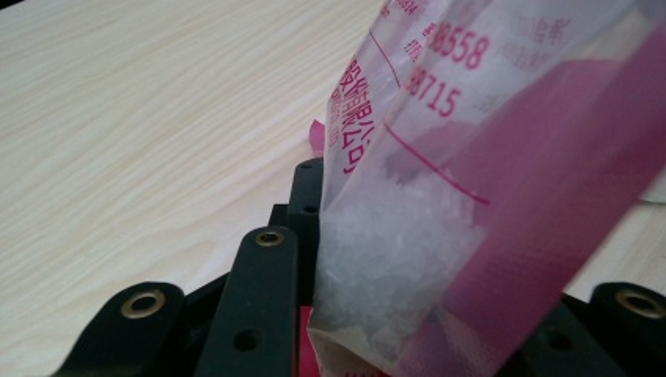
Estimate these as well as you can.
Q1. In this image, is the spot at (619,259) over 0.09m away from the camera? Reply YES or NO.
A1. YES

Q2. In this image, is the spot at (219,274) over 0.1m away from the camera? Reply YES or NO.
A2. YES

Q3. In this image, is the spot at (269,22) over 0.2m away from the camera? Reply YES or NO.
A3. YES

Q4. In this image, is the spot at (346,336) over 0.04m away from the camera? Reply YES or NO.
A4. YES

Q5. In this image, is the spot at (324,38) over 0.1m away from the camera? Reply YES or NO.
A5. YES

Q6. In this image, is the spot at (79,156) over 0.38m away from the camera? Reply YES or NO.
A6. NO

